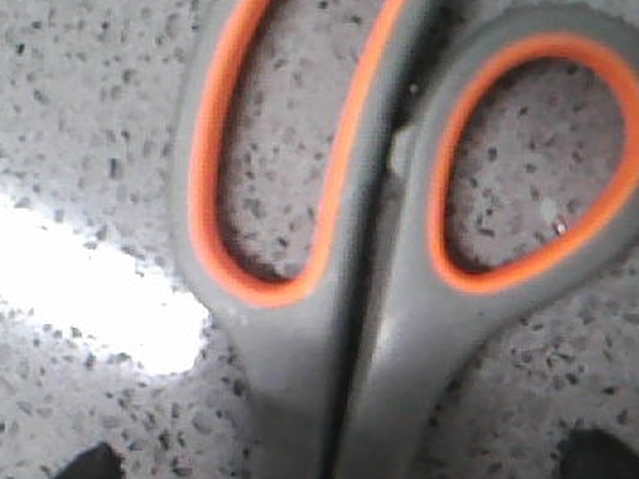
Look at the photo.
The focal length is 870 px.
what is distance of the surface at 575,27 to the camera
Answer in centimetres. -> 13.3 cm
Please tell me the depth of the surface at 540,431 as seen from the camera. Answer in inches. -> 5.9 in
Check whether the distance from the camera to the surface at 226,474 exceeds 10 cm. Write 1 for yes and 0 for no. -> 1
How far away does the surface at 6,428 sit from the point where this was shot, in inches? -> 6.1 in
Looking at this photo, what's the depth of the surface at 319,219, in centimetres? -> 14.2 cm
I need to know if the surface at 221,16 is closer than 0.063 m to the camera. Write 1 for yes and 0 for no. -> 0
